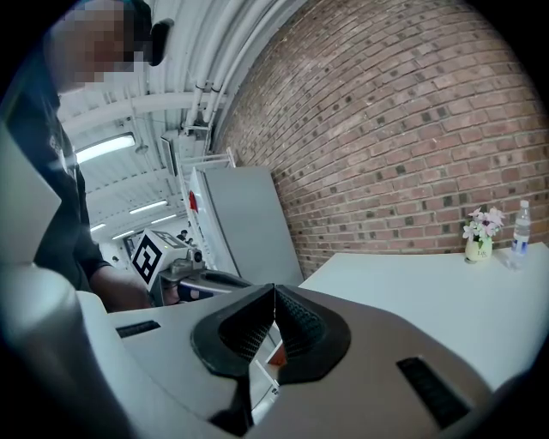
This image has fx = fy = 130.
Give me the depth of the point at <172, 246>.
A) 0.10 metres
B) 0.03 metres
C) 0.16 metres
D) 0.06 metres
C
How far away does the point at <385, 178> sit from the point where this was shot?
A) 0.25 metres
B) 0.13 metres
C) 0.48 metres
C
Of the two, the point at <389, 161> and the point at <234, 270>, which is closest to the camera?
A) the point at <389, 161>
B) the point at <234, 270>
A
